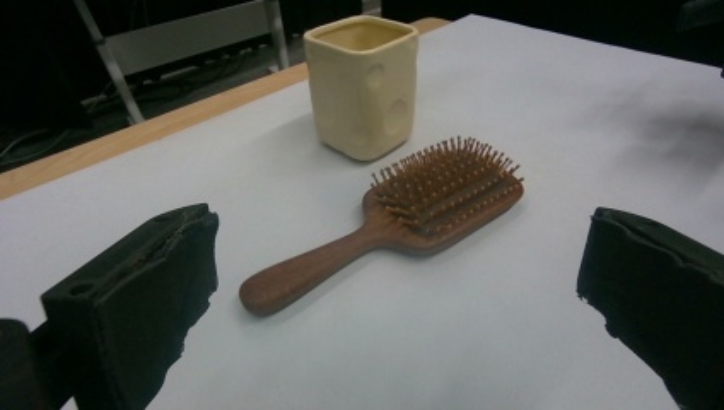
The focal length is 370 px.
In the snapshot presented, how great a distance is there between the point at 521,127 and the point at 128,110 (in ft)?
5.466

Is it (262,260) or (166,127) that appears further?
(166,127)

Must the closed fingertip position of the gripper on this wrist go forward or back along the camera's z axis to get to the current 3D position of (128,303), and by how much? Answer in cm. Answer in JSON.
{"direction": "back", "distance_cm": 5.3}

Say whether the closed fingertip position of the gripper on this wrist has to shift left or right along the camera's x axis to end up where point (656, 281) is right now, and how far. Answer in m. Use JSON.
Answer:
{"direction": "right", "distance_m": 0.046}

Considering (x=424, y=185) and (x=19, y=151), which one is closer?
(x=424, y=185)

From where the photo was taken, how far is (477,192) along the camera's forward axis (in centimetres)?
29.2

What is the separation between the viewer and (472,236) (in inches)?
11.51

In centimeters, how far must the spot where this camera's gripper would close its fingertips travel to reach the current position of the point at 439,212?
17.0

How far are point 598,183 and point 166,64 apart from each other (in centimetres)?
180.8

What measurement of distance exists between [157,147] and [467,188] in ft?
1.074

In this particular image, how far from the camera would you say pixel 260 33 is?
6.015ft

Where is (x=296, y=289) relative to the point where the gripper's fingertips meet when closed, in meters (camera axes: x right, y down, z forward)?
(-0.053, 0.048, 0.131)

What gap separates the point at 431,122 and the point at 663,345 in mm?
373

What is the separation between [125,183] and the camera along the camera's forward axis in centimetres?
35.5

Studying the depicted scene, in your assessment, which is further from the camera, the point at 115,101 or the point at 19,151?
the point at 115,101

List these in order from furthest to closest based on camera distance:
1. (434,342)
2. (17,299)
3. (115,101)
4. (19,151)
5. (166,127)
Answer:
(115,101), (19,151), (166,127), (17,299), (434,342)

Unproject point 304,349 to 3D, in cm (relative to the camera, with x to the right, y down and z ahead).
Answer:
(-3.6, 8.9, 22.9)

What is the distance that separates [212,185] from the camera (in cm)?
35.0

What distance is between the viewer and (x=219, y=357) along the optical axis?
22.6 centimetres

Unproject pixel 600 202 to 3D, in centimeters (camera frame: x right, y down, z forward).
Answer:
(20.4, -0.3, 31.5)

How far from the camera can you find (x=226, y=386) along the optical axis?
0.213 m

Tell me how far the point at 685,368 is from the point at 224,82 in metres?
2.136

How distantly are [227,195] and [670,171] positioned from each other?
41.0cm

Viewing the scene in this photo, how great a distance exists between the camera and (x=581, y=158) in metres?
0.361

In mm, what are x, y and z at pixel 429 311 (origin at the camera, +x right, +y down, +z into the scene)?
(44, 70, 245)

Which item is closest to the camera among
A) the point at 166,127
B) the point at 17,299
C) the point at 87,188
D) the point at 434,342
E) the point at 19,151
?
the point at 434,342

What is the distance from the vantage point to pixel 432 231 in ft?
0.884
